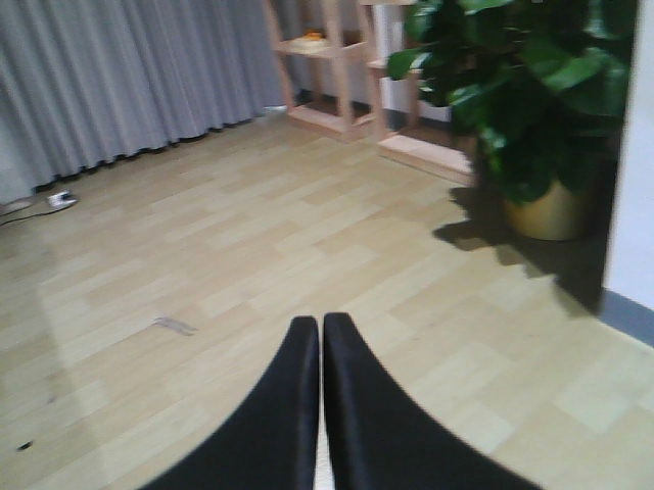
Work out which of the point at (208, 354) and the point at (376, 191) is closer to the camera.

Out of the point at (208, 354) and the point at (376, 191), closest to the camera is the point at (208, 354).

Compute the depth of the point at (627, 262) in camera coordinates. (Unit: meters)

The range from the camera to the point at (627, 262) is 1.26 m.

Could you estimate how far the point at (520, 41) is from the camera, in meters?

The depth of the point at (520, 41) is 1.31 m.

